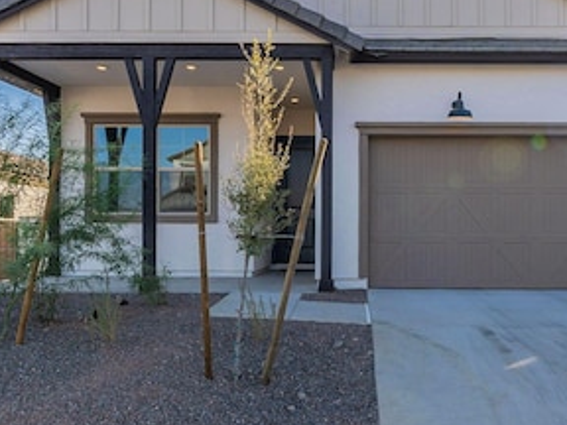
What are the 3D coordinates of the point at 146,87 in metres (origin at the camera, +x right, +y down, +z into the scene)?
(-1.75, -1.64, 7.90)

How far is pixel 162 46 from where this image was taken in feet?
25.7

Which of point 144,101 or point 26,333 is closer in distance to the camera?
point 26,333

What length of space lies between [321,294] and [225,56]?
11.1 feet

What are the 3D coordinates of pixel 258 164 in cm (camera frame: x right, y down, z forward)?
(-15, -34, 411)

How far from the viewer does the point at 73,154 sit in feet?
19.2

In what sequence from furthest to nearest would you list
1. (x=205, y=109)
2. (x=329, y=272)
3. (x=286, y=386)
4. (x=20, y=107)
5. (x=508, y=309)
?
(x=205, y=109), (x=329, y=272), (x=508, y=309), (x=20, y=107), (x=286, y=386)

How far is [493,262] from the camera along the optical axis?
8027 mm

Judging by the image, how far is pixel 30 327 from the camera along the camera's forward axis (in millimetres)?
5815

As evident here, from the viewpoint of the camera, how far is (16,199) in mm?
5499

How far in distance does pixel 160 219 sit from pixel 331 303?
4035 millimetres

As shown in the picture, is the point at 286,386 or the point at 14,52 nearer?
the point at 286,386

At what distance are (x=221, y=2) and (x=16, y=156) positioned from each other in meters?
3.51

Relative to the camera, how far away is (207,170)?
973 cm

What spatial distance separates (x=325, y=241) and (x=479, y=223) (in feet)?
7.63

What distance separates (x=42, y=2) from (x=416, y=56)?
498 centimetres

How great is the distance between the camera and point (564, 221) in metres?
7.91

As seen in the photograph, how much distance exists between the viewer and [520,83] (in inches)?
313

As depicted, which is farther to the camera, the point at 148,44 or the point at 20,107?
the point at 148,44

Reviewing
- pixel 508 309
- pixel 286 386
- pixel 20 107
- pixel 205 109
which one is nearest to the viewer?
pixel 286 386

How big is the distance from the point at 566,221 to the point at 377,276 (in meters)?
2.90

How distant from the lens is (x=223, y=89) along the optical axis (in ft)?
31.7

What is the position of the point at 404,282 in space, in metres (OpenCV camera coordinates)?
(1.80, 1.03, 8.19)
